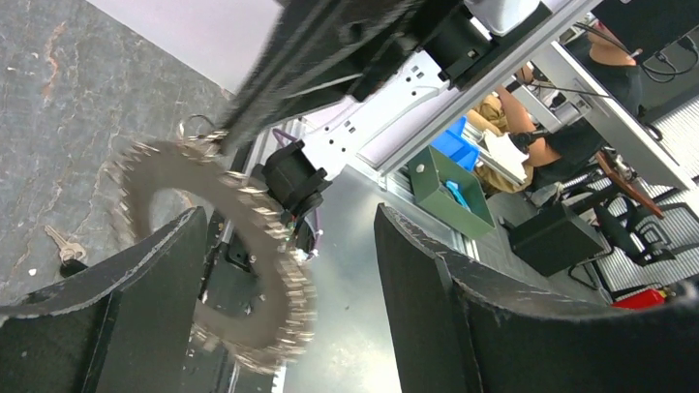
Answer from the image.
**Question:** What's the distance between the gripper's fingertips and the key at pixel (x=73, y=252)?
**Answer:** around 39.4 cm

